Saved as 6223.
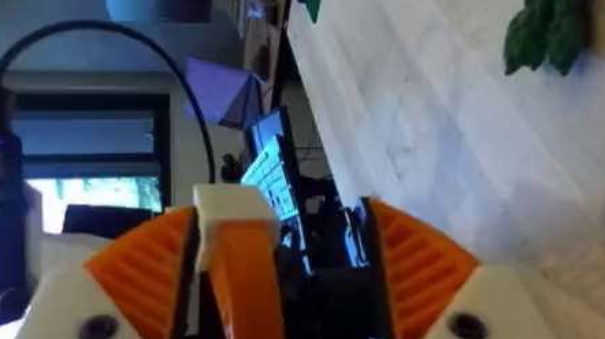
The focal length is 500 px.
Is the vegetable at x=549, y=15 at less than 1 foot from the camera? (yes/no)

yes

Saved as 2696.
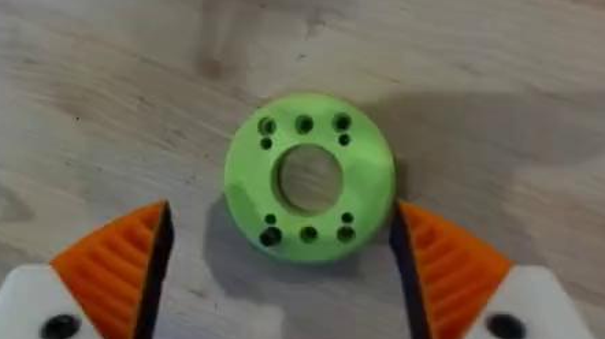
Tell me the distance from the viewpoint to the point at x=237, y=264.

about 0.9 feet

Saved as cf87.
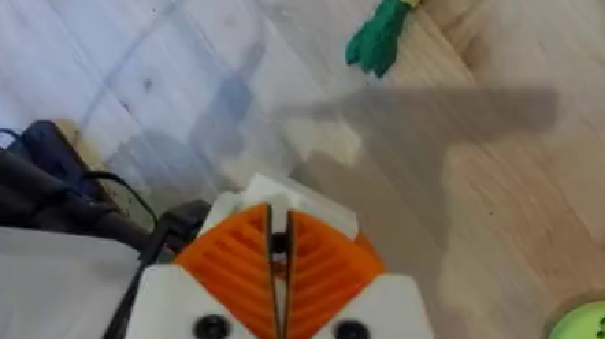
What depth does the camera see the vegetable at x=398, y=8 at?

about 1.1 feet

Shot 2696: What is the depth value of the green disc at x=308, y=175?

about 0.9 feet

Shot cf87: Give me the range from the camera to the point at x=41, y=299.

about 0.6 feet

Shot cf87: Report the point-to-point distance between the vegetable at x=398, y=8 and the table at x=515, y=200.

about 0.5 feet

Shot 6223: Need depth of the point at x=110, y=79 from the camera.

about 13.2 feet

